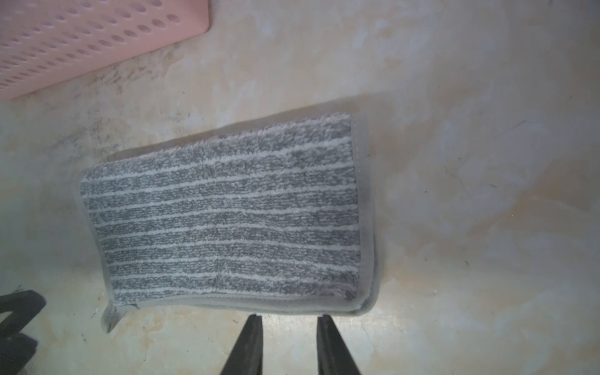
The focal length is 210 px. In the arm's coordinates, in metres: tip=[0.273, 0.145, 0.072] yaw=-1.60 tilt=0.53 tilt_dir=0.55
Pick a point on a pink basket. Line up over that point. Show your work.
Pink basket: pixel (61, 38)
Where the gripper would land: (321, 271)
Offset right in the image ≈ -0.206 m
Offset up in the image ≈ 0.165 m
Image right, in the arm's axes = (cos(yaw), sin(yaw)) = (cos(-1.60), sin(-1.60)) = (-0.029, -1.000)
Image up, in the arm's axes = (-sin(yaw), cos(yaw)) = (1.000, -0.029)
Move = offset right × image right + offset up × image up = -0.206 × (-0.029, -1.000) + 0.165 × (1.000, -0.029) = (0.171, 0.201) m
Goal = tip + move = (0.273, 0.145) + (0.171, 0.201) = (0.444, 0.346) m
Distance to move = √(0.171² + 0.201²) = 0.264 m
Lined up to begin with (within 0.02 m)? 0.264 ≥ 0.02, so no
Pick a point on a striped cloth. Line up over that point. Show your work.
Striped cloth: pixel (230, 215)
Where the gripper would land: (321, 271)
Offset right in the image ≈ -0.067 m
Offset up in the image ≈ 0.034 m
Image right, in the arm's axes = (cos(yaw), sin(yaw)) = (cos(-1.60), sin(-1.60)) = (-0.029, -1.000)
Image up, in the arm's axes = (-sin(yaw), cos(yaw)) = (1.000, -0.029)
Move = offset right × image right + offset up × image up = -0.067 × (-0.029, -1.000) + 0.034 × (1.000, -0.029) = (0.036, 0.066) m
Goal = tip + move = (0.273, 0.145) + (0.036, 0.066) = (0.309, 0.211) m
Distance to move = √(0.036² + 0.066²) = 0.075 m
Lined up to begin with (within 0.02 m)? 0.075 ≥ 0.02, so no
